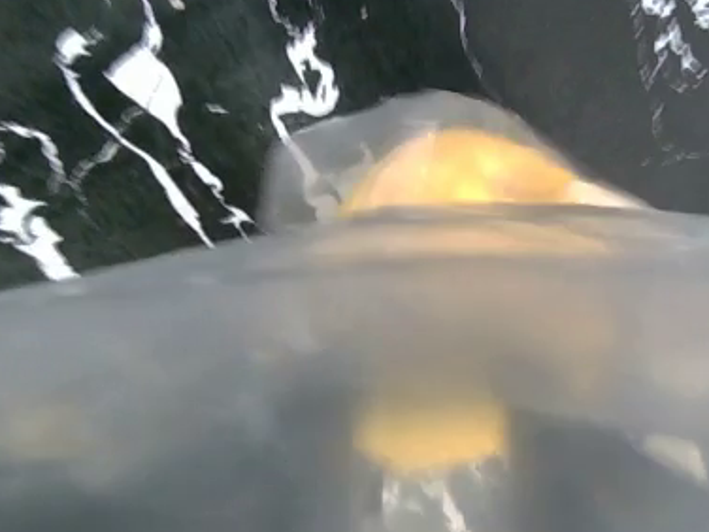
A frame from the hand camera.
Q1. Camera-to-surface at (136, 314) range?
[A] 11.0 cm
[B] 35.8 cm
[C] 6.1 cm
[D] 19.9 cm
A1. D

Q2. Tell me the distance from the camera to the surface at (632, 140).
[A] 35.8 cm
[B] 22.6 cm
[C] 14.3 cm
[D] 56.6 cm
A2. B

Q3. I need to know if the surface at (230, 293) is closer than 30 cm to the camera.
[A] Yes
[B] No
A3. A

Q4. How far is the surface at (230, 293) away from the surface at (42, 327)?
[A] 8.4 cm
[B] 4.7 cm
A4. B

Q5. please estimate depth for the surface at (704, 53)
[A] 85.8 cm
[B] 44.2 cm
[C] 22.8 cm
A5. C

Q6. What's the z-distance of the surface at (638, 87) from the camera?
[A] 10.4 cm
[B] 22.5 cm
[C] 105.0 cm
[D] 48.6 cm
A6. B

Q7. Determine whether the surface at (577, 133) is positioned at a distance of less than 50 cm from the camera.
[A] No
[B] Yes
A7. B

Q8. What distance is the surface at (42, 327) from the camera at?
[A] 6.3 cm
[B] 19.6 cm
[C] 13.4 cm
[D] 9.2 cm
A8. B

